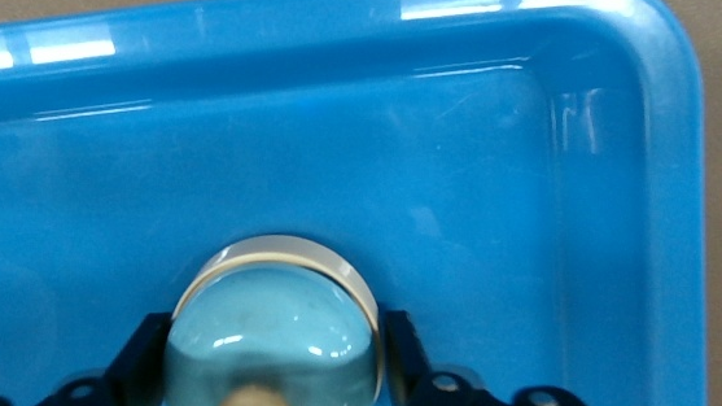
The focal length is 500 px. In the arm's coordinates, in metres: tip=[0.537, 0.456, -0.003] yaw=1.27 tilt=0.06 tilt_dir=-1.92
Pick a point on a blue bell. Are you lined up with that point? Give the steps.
Blue bell: at (276, 341)
Spot straight below the gripper: (277, 331)
Error right in the image: about 0.005 m
Error up in the image: about 0.018 m
Image right, in the arm's axes = (cos(yaw), sin(yaw)) = (cos(1.27), sin(1.27)) = (0.296, 0.955)
Image up, in the arm's axes = (-sin(yaw), cos(yaw)) = (-0.955, 0.296)
Move = error right * image right + error up * image up = 0.005 * (0.296, 0.955) + 0.018 * (-0.955, 0.296) = (-0.016, 0.010) m
Target = tip + move = (0.537, 0.456) + (-0.016, 0.010) = (0.521, 0.466) m
Distance to move = sqrt((-0.016)^2 + 0.010^2) = 0.019 m
Lined up (within 0.02 m)? 0.019 < 0.02, so yes
